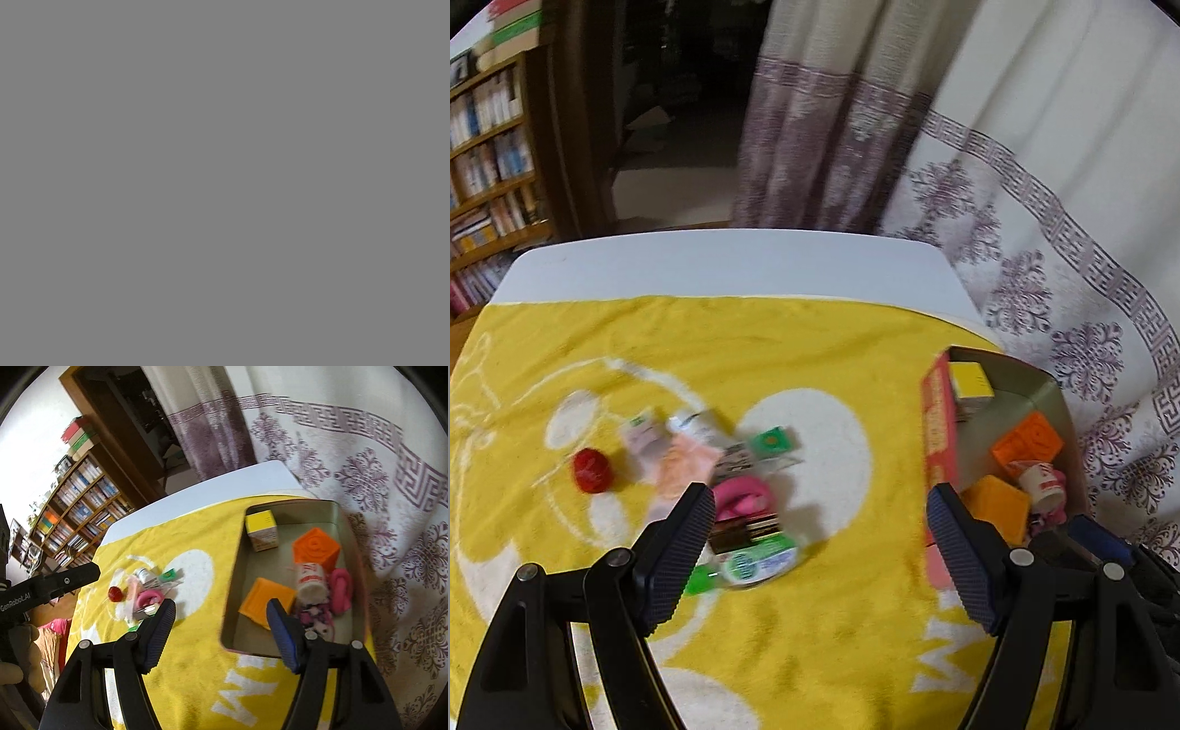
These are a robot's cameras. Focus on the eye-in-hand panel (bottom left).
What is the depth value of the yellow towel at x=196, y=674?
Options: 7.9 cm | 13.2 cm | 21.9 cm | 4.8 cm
21.9 cm
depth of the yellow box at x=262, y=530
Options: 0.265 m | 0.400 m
0.265 m
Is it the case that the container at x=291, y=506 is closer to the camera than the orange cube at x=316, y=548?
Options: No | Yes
No
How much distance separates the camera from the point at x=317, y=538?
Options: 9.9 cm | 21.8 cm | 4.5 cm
21.8 cm
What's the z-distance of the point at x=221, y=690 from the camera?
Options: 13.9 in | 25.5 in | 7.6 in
7.6 in
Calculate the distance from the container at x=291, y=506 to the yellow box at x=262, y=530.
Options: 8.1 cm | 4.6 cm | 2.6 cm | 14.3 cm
8.1 cm
